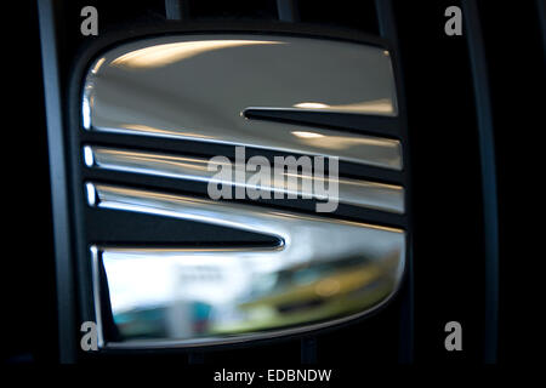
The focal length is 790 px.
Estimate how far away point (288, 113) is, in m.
0.264
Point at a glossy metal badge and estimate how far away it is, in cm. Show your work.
Position in the image: (216, 114)
Edge pixels: (219, 342), (257, 34)
Size in pixels = sqrt((257 - 219)**2 + (342 - 34)**2) = 310 px
Actual size ~ 10.5 cm
Depth = focal length * actual size / size in pixels = 790 * 10.5 / 310 = 26.8 cm
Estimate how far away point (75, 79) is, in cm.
26.3
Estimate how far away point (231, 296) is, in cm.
26.5
